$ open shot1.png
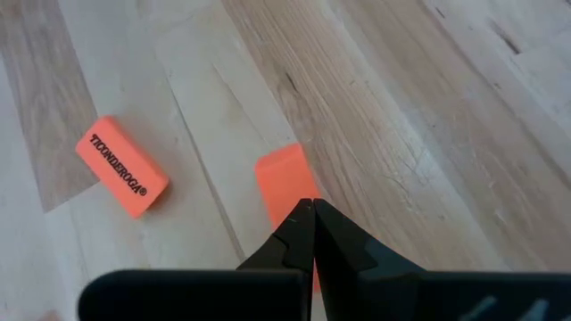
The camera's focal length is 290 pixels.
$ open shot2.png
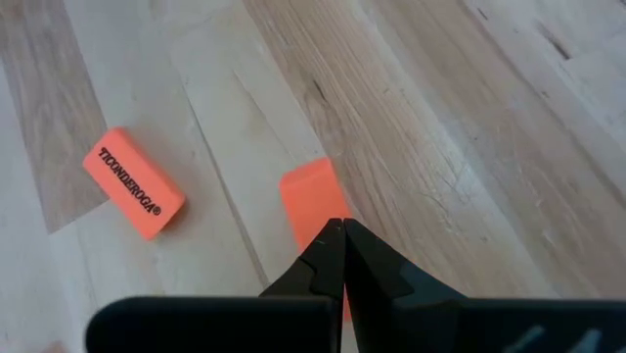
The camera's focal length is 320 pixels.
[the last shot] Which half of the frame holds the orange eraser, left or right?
Left
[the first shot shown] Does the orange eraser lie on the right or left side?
Left
